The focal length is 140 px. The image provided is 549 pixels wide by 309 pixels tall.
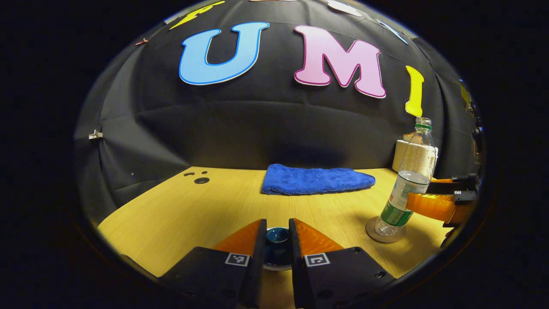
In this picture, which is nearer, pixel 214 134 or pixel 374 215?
pixel 374 215

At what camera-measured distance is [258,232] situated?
11.2 cm

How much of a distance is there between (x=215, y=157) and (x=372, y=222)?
537mm

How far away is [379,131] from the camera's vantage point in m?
0.390

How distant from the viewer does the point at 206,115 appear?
0.387 m

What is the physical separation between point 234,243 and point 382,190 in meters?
0.431

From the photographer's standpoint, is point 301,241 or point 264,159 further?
point 264,159

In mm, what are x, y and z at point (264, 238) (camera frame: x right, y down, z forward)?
(-9, 85, 102)

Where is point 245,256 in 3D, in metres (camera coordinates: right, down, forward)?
(-0.020, 0.079, 0.068)

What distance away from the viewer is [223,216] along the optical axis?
236 millimetres

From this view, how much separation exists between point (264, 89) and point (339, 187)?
379 mm

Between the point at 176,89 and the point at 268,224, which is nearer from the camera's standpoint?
the point at 268,224

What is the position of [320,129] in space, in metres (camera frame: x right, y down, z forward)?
(0.146, -0.095, 0.405)

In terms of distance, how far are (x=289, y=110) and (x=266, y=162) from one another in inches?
8.52

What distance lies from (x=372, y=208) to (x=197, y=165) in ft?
2.069

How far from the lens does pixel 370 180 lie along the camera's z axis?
0.325 m

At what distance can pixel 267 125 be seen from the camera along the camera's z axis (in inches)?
15.97

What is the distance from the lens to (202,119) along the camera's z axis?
395mm

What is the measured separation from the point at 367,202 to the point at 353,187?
0.070 meters

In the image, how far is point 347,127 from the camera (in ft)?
1.295

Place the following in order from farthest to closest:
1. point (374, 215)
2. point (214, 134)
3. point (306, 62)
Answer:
point (214, 134)
point (306, 62)
point (374, 215)

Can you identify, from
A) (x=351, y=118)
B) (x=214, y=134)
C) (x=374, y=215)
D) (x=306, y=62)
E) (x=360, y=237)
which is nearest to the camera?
(x=360, y=237)

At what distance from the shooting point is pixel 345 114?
37.6cm
